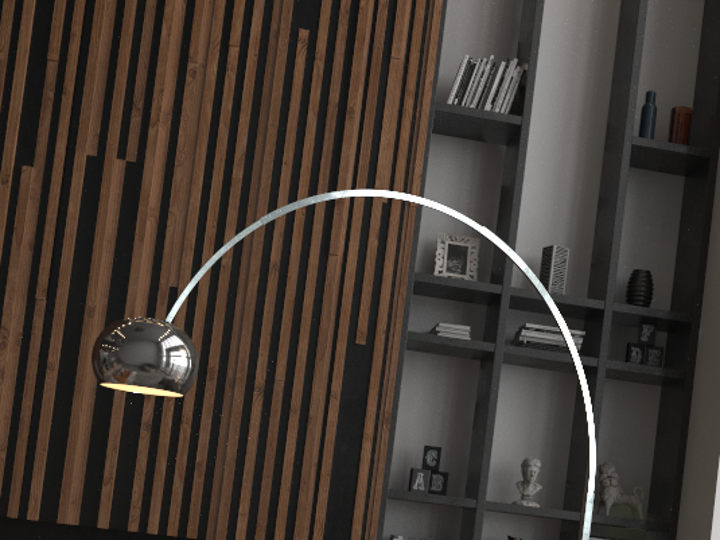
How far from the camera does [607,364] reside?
5612 mm

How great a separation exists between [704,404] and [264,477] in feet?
6.83

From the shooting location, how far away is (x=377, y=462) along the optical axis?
5.26 metres

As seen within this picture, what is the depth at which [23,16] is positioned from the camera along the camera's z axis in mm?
5462

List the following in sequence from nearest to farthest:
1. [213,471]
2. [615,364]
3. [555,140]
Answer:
1. [213,471]
2. [615,364]
3. [555,140]

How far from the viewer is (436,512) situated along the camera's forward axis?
18.8 ft

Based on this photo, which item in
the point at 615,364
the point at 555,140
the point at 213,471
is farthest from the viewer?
the point at 555,140

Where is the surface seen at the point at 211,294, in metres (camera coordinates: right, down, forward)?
(-0.65, 0.11, 5.34)

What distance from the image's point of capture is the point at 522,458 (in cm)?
582

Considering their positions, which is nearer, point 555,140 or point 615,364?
point 615,364

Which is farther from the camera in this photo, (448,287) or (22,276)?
(448,287)

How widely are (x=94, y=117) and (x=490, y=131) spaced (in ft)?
6.13

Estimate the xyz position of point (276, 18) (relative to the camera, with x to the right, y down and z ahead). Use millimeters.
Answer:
(-366, -1105, 5595)

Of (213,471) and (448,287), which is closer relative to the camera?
(213,471)

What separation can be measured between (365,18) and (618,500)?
255 centimetres

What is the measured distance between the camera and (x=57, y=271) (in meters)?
5.29

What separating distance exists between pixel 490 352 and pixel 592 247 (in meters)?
0.90

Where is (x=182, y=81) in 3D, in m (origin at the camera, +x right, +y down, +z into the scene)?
(-0.78, -0.81, 5.51)

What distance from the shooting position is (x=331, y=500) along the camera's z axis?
5211mm

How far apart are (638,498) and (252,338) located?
2.06 metres

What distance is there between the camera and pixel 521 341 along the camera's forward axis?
570cm

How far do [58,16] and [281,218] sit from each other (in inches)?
50.5

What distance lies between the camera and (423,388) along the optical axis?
5.84m
